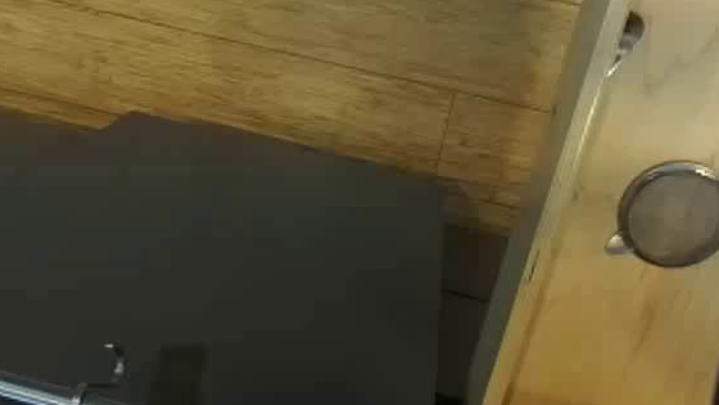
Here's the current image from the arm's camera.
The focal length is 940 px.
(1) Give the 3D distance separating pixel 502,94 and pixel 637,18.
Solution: about 0.67 m
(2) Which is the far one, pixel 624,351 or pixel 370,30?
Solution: pixel 370,30
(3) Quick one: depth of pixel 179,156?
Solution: about 1.19 m
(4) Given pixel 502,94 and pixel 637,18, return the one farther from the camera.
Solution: pixel 502,94
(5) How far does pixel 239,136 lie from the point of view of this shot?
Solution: about 1.34 m
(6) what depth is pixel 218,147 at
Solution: about 1.27 m
